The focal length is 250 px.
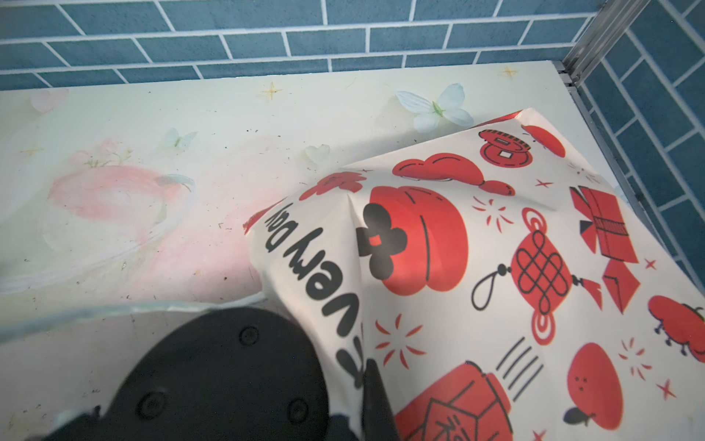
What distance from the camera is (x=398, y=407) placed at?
10.3cm

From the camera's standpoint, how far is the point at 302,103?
0.367m

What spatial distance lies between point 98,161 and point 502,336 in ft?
1.558

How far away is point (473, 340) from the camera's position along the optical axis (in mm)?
117

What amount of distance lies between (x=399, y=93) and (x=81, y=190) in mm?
435

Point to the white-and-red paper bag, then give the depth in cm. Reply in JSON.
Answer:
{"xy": [496, 247], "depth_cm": 13.1}

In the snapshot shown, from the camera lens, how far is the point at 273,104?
1.197 feet

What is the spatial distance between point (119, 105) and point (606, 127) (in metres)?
0.759

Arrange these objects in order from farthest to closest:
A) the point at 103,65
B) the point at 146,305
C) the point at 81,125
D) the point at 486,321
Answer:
the point at 103,65 > the point at 81,125 > the point at 146,305 > the point at 486,321

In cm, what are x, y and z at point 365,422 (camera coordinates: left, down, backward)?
(-0.2, 4.7, -6.6)

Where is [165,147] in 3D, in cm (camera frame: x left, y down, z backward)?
(26.2, -10.6, -33.5)

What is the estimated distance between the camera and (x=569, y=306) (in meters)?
0.136

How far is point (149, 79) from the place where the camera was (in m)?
0.403

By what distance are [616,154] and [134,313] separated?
2.251 feet

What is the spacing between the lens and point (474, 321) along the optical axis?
4.72 inches

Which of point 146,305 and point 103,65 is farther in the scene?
point 103,65

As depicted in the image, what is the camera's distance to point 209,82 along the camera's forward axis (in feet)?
1.251

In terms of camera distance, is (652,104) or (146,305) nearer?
(146,305)
